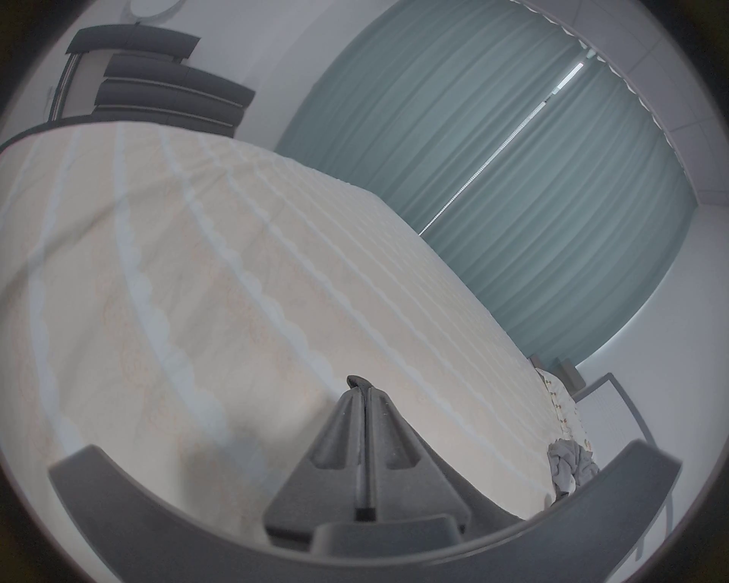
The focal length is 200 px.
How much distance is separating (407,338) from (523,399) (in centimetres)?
49.1

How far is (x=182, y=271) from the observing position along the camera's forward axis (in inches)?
4.22

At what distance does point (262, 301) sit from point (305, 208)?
22.2 cm

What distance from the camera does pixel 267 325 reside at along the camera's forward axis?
131mm

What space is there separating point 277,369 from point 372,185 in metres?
1.519

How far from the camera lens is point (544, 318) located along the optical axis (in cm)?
110.7

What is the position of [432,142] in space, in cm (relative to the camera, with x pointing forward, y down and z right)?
(110.6, -101.6, 47.0)

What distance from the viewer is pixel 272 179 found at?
304 mm

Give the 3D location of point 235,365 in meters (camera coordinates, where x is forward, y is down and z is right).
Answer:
(0.099, 0.044, -0.075)

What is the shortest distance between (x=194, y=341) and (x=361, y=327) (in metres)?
0.144

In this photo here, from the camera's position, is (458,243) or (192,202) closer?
(192,202)

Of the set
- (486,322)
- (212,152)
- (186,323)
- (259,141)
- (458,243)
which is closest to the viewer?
(186,323)

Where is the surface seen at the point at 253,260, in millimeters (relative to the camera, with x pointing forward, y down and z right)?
(161, -27, -98)

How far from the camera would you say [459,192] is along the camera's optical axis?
1142 mm

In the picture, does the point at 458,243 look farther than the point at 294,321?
Yes

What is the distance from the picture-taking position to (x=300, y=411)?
0.106 metres

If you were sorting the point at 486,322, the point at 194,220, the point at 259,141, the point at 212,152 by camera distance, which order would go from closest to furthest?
the point at 194,220 → the point at 212,152 → the point at 486,322 → the point at 259,141

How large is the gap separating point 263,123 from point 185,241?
6.788 feet

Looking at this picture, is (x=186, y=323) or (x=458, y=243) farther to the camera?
(x=458, y=243)

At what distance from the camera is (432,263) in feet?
2.390

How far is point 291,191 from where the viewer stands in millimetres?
320

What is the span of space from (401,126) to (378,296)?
59.16 inches

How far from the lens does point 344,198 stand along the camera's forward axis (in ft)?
1.754
